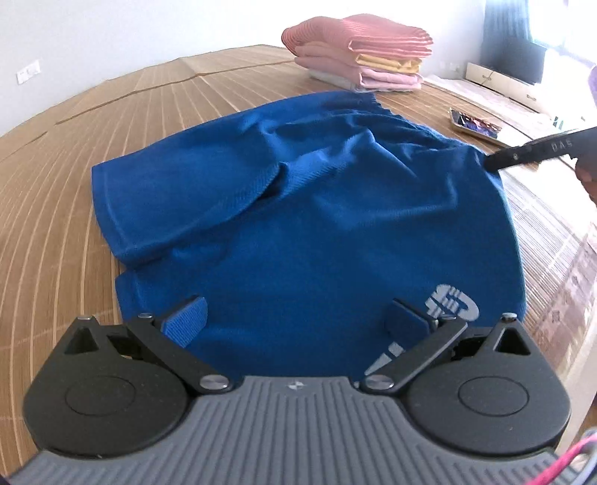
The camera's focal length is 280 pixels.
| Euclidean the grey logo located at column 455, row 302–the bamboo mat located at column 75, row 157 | 49.5 cm. |
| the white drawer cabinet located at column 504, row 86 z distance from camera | 189.1 cm. |
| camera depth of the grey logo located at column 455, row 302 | 14.3 cm. |
